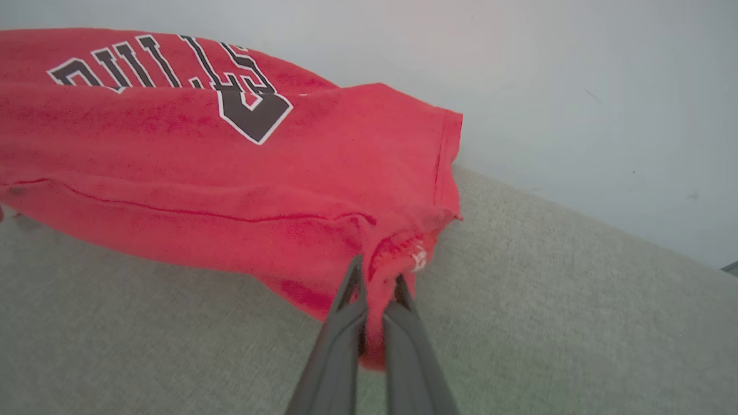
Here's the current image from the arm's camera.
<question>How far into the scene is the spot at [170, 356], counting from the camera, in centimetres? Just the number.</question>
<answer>17.1</answer>
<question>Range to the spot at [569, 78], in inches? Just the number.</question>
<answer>11.8</answer>
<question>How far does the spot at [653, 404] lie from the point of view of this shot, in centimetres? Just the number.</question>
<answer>16.9</answer>
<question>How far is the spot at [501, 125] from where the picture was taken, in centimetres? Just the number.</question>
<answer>36.8</answer>
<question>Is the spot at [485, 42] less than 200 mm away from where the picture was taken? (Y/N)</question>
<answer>N.</answer>
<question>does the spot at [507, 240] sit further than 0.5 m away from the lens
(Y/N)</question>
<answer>N.</answer>
